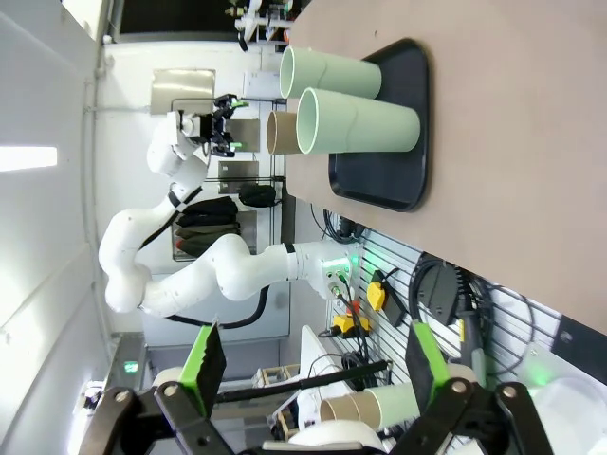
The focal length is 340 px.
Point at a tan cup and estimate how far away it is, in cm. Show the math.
Position in the image: (281, 130)
Edges: (283, 112), (283, 154)
Span in pixels = 154 - 112 = 42 px
Physical span ≈ 7.7 cm
Depth = focal length × physical span / span in pixels = 340 × 7.7 / 42 = 62.3 cm
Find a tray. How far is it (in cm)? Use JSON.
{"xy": [389, 180], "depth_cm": 54.2}
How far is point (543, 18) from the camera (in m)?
0.228
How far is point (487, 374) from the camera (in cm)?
50.7
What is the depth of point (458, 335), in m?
0.585
